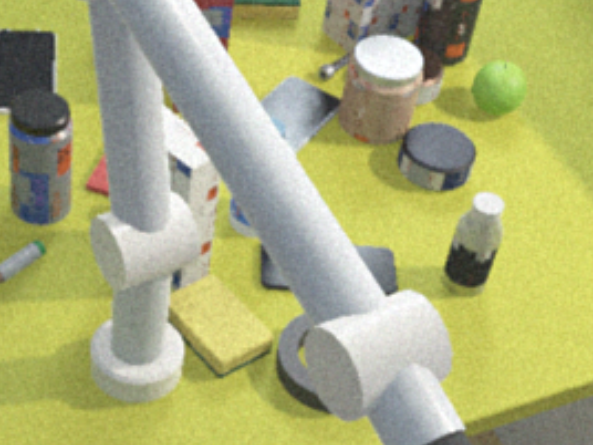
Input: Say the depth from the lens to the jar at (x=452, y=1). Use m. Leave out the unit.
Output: 1.58
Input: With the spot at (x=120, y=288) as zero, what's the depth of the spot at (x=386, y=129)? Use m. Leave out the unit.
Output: 0.40
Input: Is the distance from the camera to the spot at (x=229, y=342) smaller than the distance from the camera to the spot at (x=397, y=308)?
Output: no
